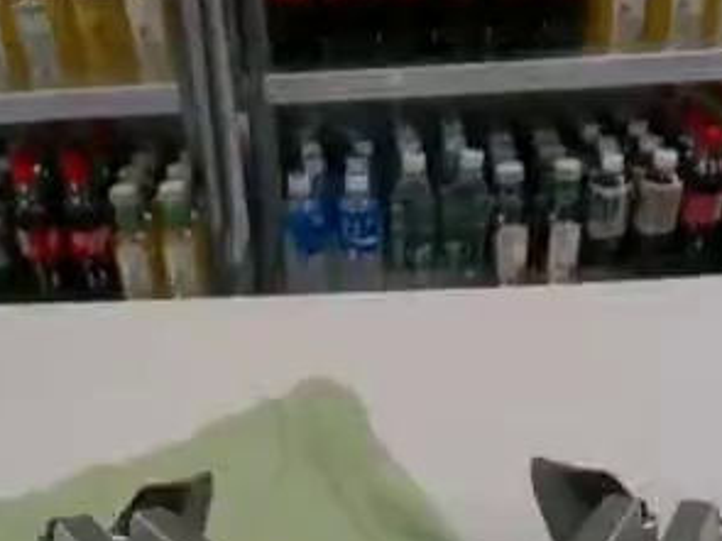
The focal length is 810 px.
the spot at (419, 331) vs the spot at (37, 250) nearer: spot at (419, 331)
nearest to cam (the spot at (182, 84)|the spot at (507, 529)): spot at (507, 529)
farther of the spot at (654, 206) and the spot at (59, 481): spot at (654, 206)
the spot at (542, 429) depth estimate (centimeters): 32.3
